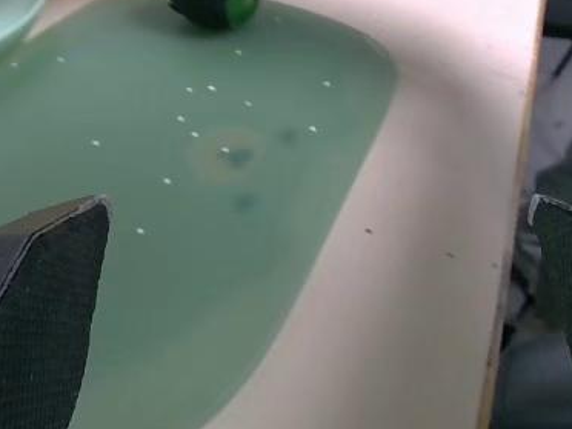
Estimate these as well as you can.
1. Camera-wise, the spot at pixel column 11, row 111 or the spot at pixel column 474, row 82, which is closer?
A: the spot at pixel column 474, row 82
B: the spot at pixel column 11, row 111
B: the spot at pixel column 11, row 111
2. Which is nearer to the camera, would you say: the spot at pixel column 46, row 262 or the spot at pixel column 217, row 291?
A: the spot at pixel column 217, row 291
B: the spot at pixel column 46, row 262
B: the spot at pixel column 46, row 262
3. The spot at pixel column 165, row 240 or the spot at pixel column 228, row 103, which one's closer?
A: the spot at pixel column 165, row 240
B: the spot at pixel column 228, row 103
A: the spot at pixel column 165, row 240
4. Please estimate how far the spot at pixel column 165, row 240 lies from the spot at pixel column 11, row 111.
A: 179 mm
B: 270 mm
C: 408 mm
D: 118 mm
D: 118 mm
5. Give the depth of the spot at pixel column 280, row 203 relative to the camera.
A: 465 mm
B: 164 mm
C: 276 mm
C: 276 mm
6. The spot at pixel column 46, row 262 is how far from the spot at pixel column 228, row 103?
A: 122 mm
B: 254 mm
B: 254 mm
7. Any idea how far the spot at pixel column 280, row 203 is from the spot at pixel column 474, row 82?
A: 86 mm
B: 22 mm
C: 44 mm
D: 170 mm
D: 170 mm
